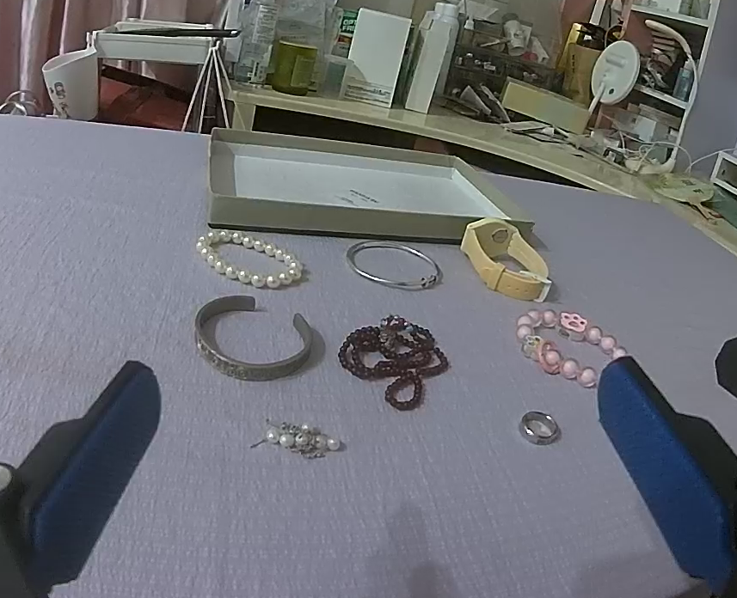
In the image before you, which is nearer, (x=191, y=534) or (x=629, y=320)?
(x=191, y=534)

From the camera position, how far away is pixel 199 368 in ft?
0.876

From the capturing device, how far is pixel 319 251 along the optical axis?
40.6cm

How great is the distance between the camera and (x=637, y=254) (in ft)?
1.815

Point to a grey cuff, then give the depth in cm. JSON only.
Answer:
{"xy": [252, 351], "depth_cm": 28.9}

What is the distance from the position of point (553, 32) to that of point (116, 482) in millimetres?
1516

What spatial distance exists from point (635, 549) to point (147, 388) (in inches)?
8.94

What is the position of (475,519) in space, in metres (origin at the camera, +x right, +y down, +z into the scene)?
(0.047, 0.100, 0.220)

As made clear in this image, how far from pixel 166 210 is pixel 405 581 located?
34.0 cm

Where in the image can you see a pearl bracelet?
[249, 257]

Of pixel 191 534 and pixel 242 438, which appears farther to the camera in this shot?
pixel 242 438

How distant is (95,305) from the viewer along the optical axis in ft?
0.938

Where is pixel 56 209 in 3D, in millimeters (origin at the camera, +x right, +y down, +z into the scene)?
(-252, -64, 368)

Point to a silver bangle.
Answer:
(394, 263)

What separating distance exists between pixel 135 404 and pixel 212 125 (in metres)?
0.854

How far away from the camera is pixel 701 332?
41.4 cm

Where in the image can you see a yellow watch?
(506, 257)

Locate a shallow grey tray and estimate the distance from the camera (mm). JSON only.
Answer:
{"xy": [248, 210], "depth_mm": 398}

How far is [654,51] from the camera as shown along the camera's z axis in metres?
1.109

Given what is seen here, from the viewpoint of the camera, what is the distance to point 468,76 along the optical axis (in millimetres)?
1200

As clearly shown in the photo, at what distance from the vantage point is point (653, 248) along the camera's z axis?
0.586 metres
